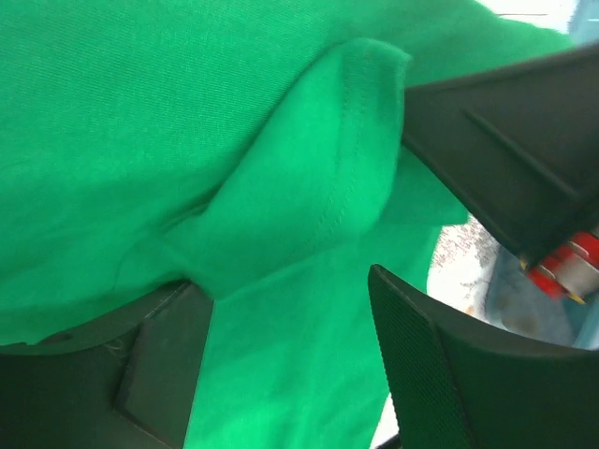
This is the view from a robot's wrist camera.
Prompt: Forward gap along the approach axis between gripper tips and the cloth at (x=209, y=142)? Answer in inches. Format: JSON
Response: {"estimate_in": 0.9}

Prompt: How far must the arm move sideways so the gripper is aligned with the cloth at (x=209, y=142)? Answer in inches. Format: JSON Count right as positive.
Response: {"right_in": -1.1}

